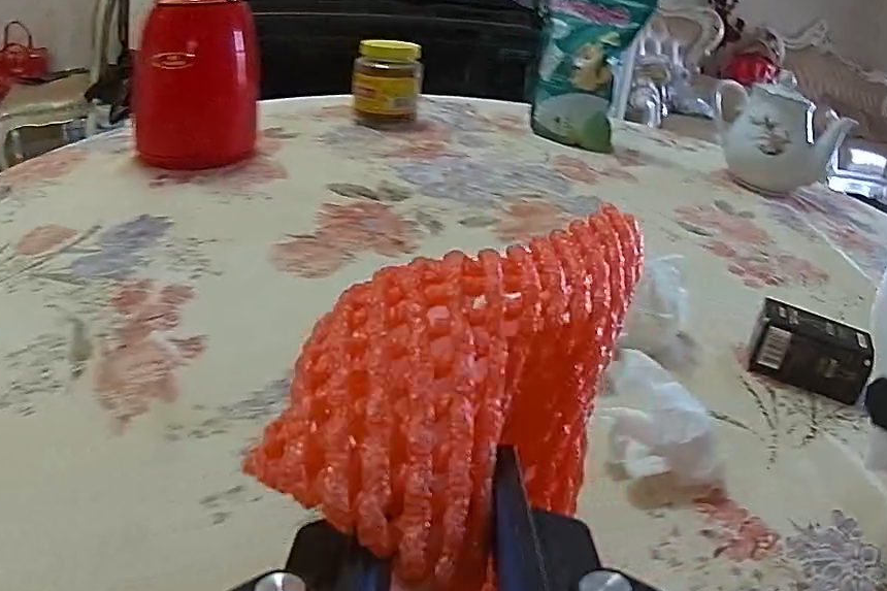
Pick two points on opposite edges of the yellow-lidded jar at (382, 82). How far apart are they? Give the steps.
Actual span ≈ 9.0 cm
Edges: (351, 81), (420, 85)
Span in pixels = √((420 − 351)² + (85 − 81)²) = 69 px
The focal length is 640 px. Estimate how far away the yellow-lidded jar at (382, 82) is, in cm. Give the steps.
Distance from the camera = focal length × actual span ÷ span in pixels = 640 × 9.0 ÷ 69 = 83.5 cm
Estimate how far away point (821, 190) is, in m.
0.884
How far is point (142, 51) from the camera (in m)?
0.556
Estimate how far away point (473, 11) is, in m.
2.497
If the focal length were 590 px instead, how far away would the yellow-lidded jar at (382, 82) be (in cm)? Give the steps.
Distance from the camera = focal length × actual span ÷ span in pixels = 590 × 9.0 ÷ 69 = 77.0 cm
